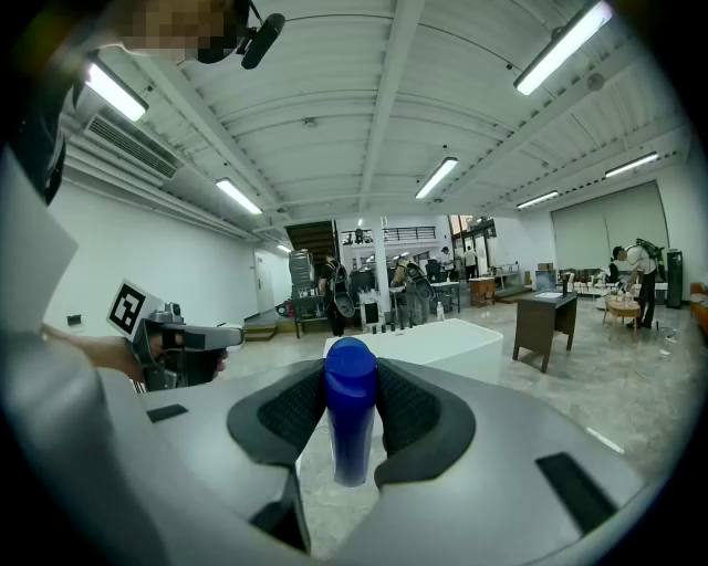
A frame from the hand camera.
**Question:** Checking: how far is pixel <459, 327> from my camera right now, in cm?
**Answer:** 150.1 cm

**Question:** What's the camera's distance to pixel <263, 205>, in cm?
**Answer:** 289.7 cm

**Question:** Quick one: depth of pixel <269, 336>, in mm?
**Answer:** 3305 mm

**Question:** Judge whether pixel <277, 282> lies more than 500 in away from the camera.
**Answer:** no

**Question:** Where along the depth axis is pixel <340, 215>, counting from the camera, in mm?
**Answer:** 3884 mm

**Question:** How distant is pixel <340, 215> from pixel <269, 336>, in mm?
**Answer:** 3238 mm

